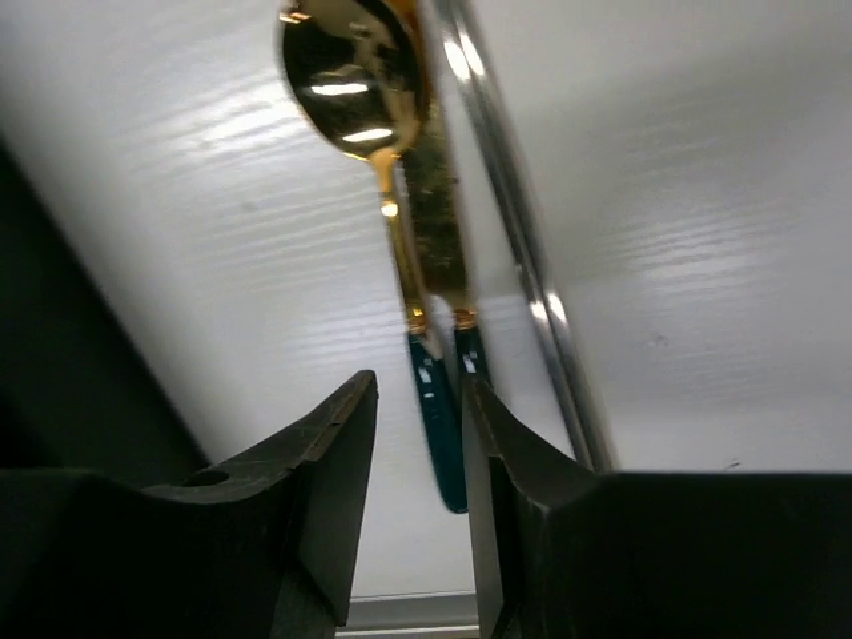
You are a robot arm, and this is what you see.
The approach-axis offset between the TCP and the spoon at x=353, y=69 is 4.5 centimeters.
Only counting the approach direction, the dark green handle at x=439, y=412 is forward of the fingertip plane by 1.2 centimeters.
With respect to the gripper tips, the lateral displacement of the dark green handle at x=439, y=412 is 0.6 centimeters to the right.
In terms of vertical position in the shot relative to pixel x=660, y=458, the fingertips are further up.
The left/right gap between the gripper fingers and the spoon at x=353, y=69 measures 1.5 centimeters to the left.
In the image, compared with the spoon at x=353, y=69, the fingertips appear lower.
